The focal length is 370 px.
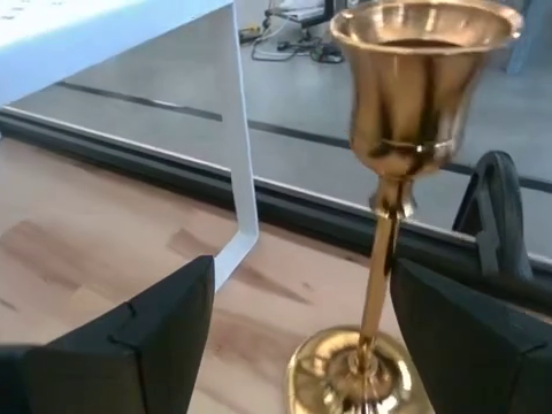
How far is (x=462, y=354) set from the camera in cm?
7.1

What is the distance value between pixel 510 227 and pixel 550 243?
4.760 ft

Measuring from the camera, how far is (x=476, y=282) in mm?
206

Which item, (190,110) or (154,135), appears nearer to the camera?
(154,135)

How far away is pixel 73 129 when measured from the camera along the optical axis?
0.340 meters

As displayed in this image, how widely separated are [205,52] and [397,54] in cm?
318.2

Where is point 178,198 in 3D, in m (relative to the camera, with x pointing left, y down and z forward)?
(0.075, -0.007, 0.286)

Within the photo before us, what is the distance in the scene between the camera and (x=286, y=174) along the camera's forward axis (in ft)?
5.613

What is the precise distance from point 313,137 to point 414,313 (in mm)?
1898

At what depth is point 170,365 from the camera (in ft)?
0.230

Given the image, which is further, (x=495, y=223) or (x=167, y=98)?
(x=167, y=98)

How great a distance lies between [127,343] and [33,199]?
0.956 ft

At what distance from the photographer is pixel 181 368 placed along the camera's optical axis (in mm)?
76

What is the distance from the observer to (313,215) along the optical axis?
0.793ft

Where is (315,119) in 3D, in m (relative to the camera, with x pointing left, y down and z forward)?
(-0.220, -0.490, 2.087)

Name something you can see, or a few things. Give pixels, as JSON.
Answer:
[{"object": "stem", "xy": [381, 286]}]

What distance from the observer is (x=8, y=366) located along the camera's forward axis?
1.30 inches
